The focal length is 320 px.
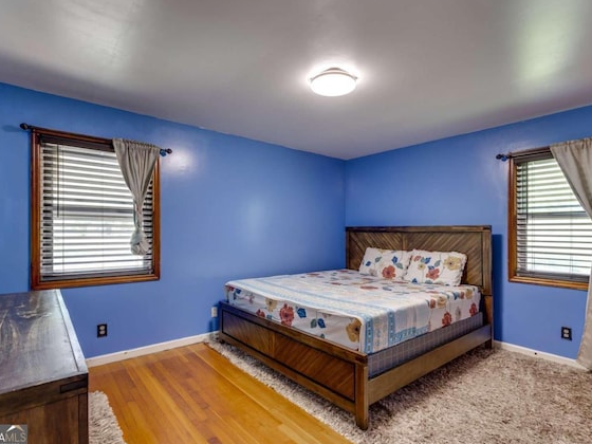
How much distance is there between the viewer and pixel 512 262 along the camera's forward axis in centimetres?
335

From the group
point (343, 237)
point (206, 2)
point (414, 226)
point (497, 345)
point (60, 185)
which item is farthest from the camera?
point (343, 237)

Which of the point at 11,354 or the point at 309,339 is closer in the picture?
the point at 11,354

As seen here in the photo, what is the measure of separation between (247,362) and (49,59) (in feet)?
9.27

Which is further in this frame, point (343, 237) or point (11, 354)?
point (343, 237)

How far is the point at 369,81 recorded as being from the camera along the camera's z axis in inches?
96.7

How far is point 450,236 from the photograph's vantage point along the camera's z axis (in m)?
3.77

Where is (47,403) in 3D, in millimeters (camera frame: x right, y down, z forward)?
(-700, 510, 912)

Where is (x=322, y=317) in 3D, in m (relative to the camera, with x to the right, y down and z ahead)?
(0.20, 0.71, 2.41)

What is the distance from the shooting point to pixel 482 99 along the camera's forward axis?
2.78m

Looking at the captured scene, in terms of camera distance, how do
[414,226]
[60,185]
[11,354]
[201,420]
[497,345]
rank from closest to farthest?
1. [11,354]
2. [201,420]
3. [60,185]
4. [497,345]
5. [414,226]

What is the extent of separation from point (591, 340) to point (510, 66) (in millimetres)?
2405

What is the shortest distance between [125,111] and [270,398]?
9.42 feet

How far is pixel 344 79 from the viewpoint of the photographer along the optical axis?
7.51 feet

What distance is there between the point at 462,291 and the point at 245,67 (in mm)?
2790

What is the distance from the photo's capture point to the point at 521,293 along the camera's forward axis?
328 centimetres

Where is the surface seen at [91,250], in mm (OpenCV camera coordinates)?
(-1880, 258, 2978)

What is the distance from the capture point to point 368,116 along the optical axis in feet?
10.6

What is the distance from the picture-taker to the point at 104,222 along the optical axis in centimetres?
305

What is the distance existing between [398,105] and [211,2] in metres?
1.88

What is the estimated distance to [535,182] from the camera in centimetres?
327

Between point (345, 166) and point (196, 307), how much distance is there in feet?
10.2
